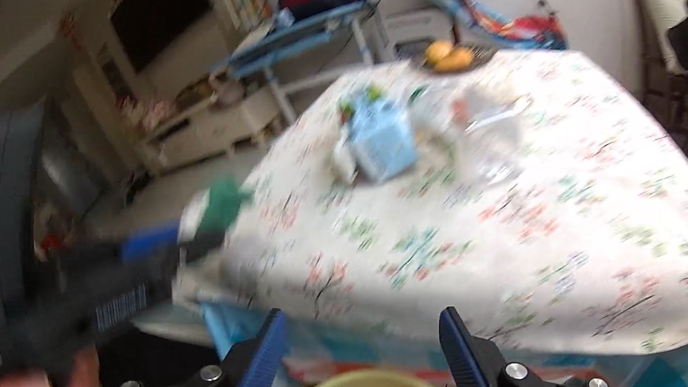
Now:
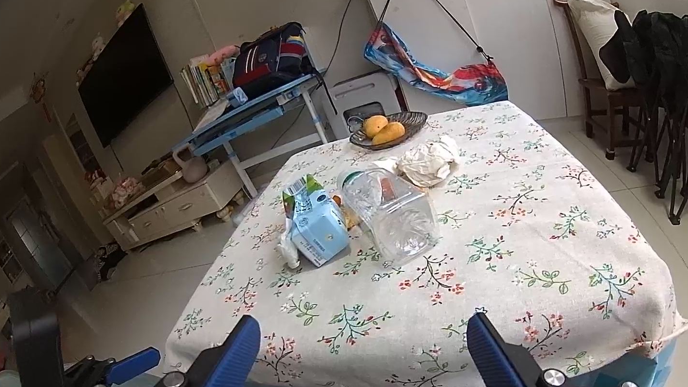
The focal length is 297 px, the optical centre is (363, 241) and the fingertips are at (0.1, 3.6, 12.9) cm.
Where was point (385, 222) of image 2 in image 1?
[465, 139]
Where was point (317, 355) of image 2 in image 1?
[374, 288]
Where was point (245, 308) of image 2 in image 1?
[284, 225]
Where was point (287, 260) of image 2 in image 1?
[340, 172]
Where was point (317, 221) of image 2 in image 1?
[381, 131]
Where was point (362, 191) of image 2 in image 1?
[437, 104]
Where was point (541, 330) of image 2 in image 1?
[635, 293]
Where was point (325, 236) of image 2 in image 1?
[390, 149]
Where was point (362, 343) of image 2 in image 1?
[435, 277]
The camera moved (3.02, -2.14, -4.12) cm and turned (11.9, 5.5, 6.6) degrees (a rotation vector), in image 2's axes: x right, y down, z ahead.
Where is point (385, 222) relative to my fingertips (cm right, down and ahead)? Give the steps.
Match in image 1: (465, 139)
Lens distortion: too large to triangulate
Estimated depth ≈ 23.6 cm
Right of the camera = (x - centre x) * depth / focal length = (385 - 363) * 23.6 / 297 = 1.7 cm
Down from the camera = (y - centre y) * depth / focal length = (222 - 241) * 23.6 / 297 = -1.5 cm
Offset = (right, down, depth) - fingertips = (1.7, -1.5, 23.6) - (0.1, 3.6, 12.9) = (1.6, -5.1, 10.7) cm
Between the fingers? no
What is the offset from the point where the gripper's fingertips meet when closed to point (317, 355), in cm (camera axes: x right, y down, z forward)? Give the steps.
Match in image 1: (374, 288)
Lens distortion: too large to triangulate
Estimated depth ≈ 21.0 cm
Right of the camera ≈ -3.5 cm
Down from the camera ≈ 8.6 cm
Offset = (right, down, depth) - fingertips = (-3.5, 8.6, 21.0) - (0.1, 3.6, 12.9) = (-3.6, 5.0, 8.1) cm
Between the fingers? no
